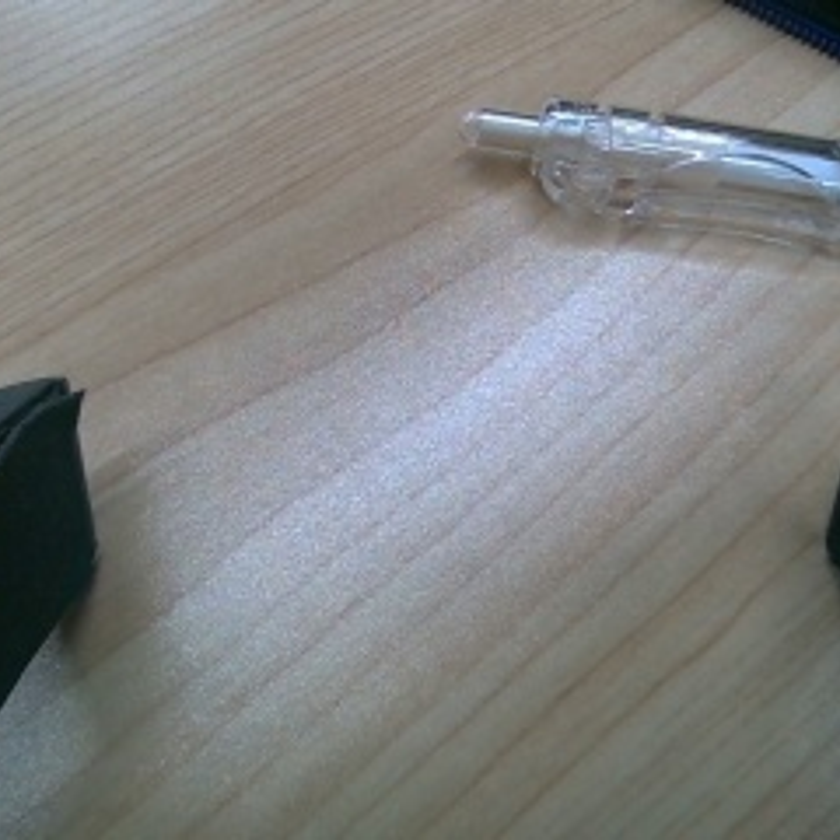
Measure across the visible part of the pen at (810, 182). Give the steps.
Physical span ≈ 1.4 cm
Endpoints: (802, 243), (816, 142)
Span in the image = √((816 - 802)² + (243 - 142)²) = 102 px
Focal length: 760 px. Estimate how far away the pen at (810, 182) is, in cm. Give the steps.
Depth = focal length · physical span / span in the image = 760 · 1.4 / 102 = 10.4 cm
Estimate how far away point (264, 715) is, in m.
0.089
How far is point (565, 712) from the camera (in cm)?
9.0
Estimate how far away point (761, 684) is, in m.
0.092
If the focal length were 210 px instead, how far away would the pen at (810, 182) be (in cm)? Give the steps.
Depth = focal length · physical span / span in the image = 210 · 1.4 / 102 = 2.9 cm
